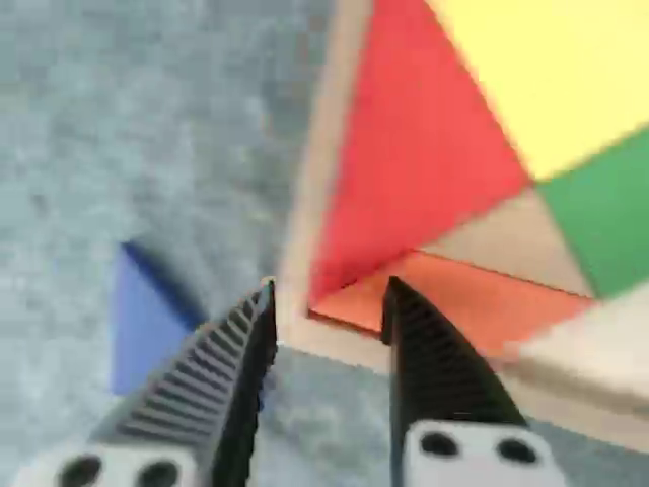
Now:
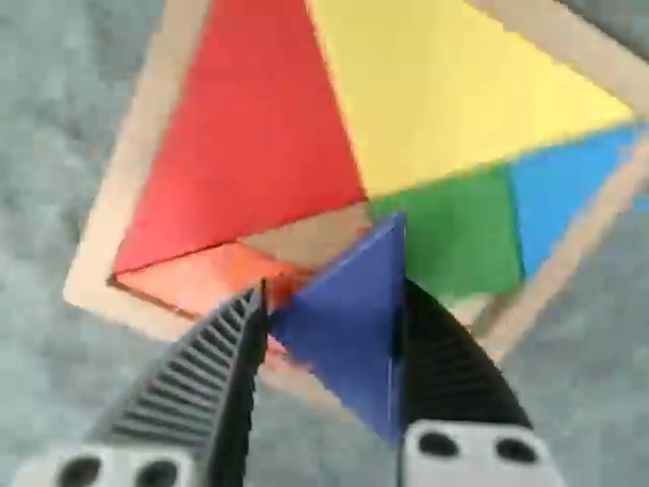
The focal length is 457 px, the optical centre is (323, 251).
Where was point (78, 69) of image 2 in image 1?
[259, 132]
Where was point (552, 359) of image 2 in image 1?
out of view
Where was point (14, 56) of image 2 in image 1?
[206, 135]
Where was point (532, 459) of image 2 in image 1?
on the gripper
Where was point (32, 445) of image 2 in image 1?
out of view
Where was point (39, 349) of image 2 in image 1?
hidden
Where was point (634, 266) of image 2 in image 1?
out of view
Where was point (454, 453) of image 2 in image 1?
on the gripper
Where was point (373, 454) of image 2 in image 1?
out of view
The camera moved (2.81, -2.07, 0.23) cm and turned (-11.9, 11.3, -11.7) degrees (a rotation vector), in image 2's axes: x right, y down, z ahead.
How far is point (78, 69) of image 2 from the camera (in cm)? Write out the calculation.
In image 1: (259, 132)
Lens distortion: small
With the camera's turn undone = (259, 132) rotated by (11.9, -11.3, 11.7) degrees = (194, -7)
Shift in x = 194 - 78 = 116 px
Pixels from centre = 194 - 323 = -129 px
Depth = (focal length * move right - pixels from centre * move ahead) / shift = (457 * 2.81 - (-129) * 0.23) / 116 = (1284.17 - (-29.67)) / 116 = 1313.84 / 116 = 11.3 cm
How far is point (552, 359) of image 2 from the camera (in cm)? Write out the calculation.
In image 1: out of view, so can't triangulate
Depth by eye ≈ 14.1 cm
